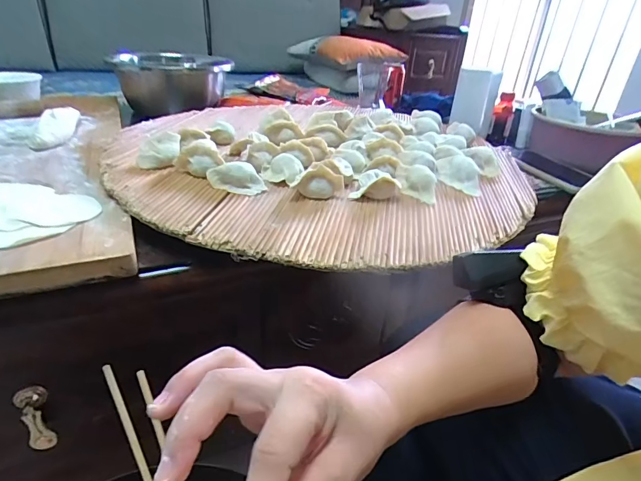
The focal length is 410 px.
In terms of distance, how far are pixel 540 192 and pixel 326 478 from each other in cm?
59.7

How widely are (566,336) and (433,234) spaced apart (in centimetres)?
18.4

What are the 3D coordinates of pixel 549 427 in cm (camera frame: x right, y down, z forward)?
(20.7, 16.9, 36.8)

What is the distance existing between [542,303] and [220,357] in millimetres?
241

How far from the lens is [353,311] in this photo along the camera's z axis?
1.997 feet

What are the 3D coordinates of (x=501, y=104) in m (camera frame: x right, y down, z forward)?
(0.390, -0.293, 0.877)

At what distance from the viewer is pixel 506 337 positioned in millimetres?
311

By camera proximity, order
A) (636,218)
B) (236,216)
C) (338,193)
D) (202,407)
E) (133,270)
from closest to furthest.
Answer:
(202,407)
(636,218)
(133,270)
(236,216)
(338,193)

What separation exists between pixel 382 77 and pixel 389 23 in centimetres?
110.4

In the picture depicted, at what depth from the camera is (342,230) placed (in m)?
0.44

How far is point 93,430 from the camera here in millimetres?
488

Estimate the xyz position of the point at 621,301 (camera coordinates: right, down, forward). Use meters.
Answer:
(0.182, 0.037, 0.246)

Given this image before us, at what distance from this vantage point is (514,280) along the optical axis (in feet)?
1.10

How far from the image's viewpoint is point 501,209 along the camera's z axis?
53.2 centimetres

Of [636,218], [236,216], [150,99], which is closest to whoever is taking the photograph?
[636,218]

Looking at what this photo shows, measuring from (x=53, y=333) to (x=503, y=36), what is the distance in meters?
2.74

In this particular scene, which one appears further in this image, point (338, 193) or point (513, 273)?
point (338, 193)

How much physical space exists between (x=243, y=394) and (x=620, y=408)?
356 mm

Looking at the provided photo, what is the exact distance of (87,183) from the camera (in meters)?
0.50

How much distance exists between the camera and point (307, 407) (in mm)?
210

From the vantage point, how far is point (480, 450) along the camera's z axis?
373 mm

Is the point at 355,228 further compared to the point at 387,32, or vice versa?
the point at 387,32

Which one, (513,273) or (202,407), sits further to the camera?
(513,273)
